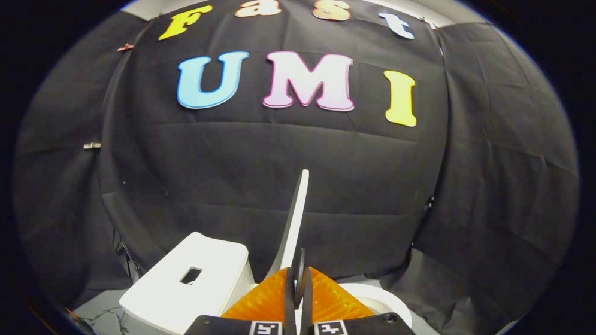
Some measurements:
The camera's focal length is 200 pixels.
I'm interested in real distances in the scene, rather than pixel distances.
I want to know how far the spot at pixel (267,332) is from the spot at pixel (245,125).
Approx. 28.5 inches.

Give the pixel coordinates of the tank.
(191,278)

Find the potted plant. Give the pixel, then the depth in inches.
Not in frame.

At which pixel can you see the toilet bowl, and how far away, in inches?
(387,301), 14.8 inches

